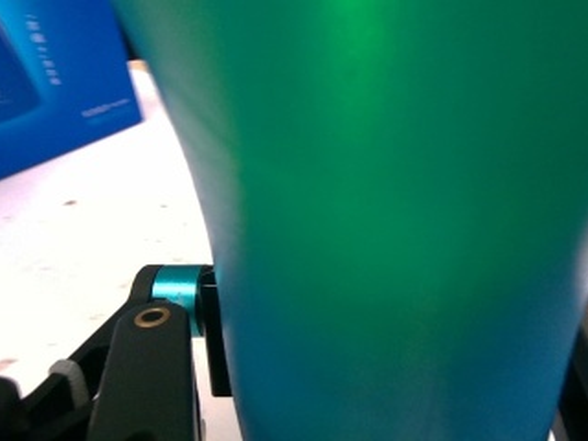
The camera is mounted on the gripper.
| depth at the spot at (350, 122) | 0.04m |
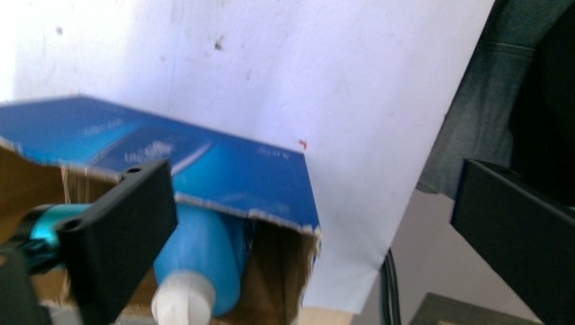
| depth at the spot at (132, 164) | 0.19m |
